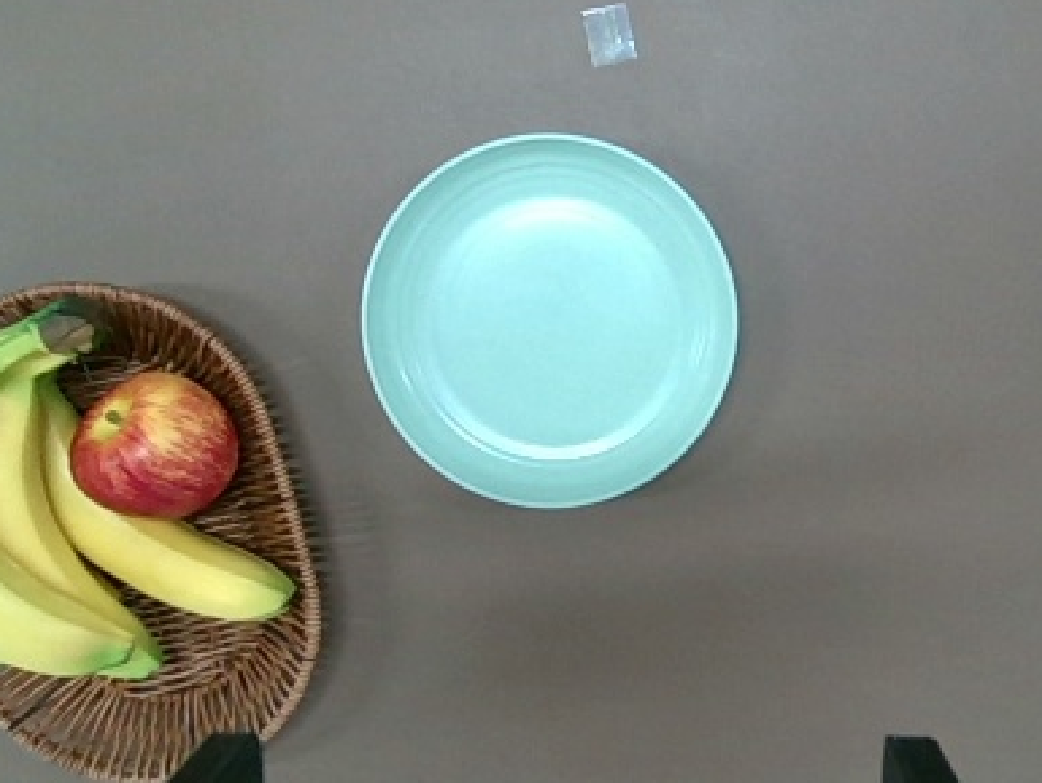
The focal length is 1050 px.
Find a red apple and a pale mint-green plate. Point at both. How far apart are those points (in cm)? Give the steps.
Red apple: pixel (157, 444), depth ≈ 50.7 cm
Pale mint-green plate: pixel (546, 284), depth ≈ 56.8 cm
Gap in the image plane ≈ 20.1 cm
Depth gap = 56.8 − 50.7 = 6.1 cm
Straight-line distance = √(gap in the image plane² + depth gap²) = √(20.1² + 6.1²) = 21.0 cm
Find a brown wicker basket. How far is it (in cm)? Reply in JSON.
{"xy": [236, 673], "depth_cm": 58.8}
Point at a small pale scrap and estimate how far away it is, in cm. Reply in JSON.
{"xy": [608, 25], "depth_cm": 55.4}
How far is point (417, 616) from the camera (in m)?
0.596
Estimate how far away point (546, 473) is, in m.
0.568
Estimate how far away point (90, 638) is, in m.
0.507
